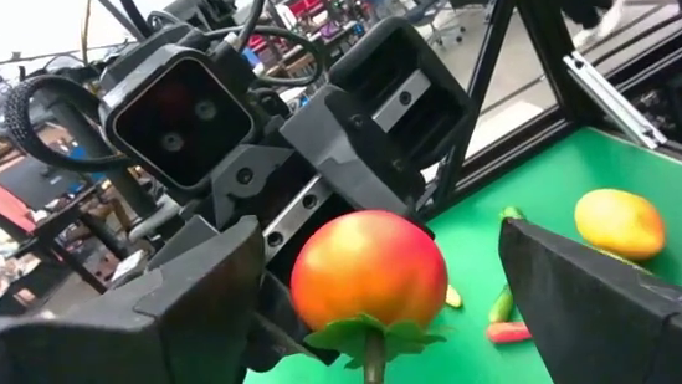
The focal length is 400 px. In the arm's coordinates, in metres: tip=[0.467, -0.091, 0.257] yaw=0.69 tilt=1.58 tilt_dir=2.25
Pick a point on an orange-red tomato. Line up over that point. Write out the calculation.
Orange-red tomato: pixel (370, 266)
Spot straight below the gripper: (384, 234)
Offset right in the image ≈ 0.000 m
Offset up in the image ≈ -0.027 m
Image right, in the arm's axes = (cos(yaw), sin(yaw)) = (cos(0.69), sin(0.69)) = (0.771, 0.637)
Image up, in the arm's axes = (-sin(yaw), cos(yaw)) = (-0.637, 0.771)
Move = offset right × image right + offset up × image up = 0.000 × (0.771, 0.637) + (-0.027) × (-0.637, 0.771) = (0.017, -0.021) m
Goal = tip + move = (0.467, -0.091) + (0.017, -0.021) = (0.484, -0.112) m
Distance to move = √(0.017² + (-0.021)²) = 0.027 m
Lined up before the move (within 0.02 m)? 0.027 ≥ 0.02, so no
